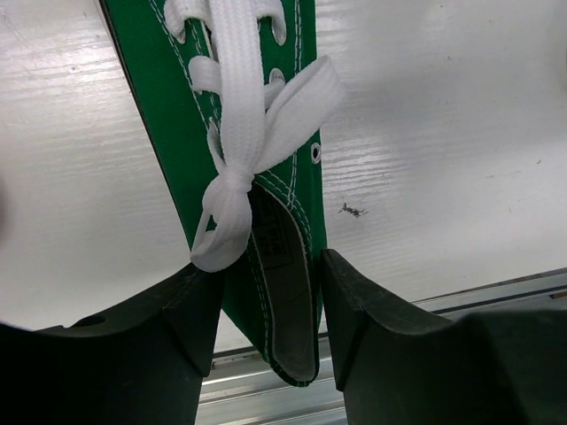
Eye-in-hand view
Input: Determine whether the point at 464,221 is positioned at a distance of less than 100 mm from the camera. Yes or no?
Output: no
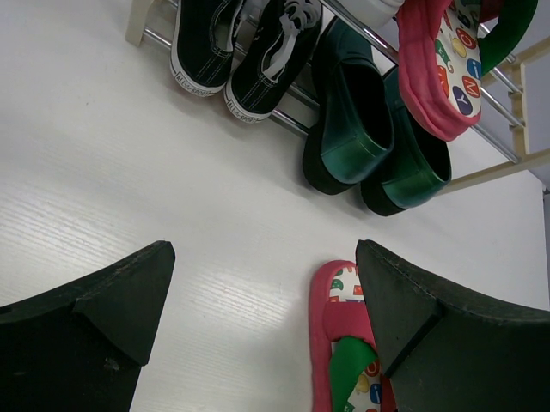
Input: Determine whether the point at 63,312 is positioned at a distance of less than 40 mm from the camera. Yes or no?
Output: no
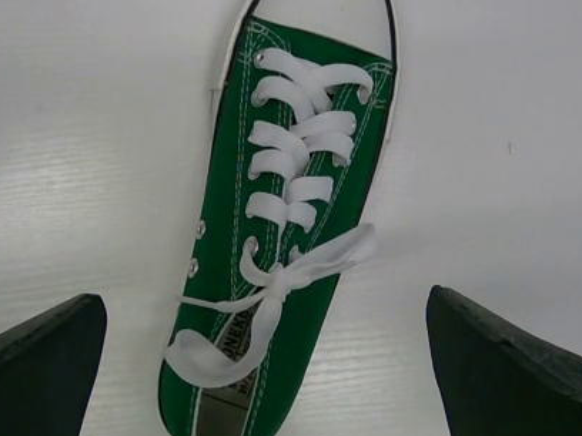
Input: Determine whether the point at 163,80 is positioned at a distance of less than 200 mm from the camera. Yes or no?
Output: no
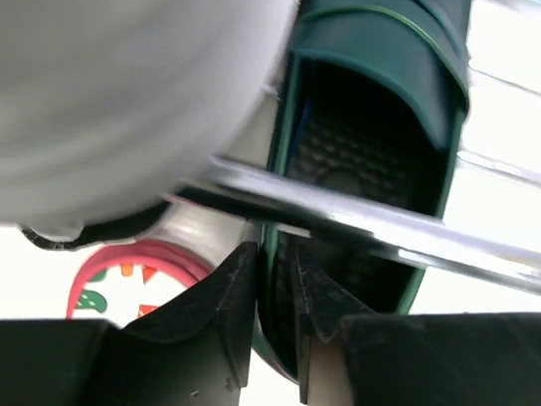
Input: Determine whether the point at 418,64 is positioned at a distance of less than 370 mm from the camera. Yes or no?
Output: yes
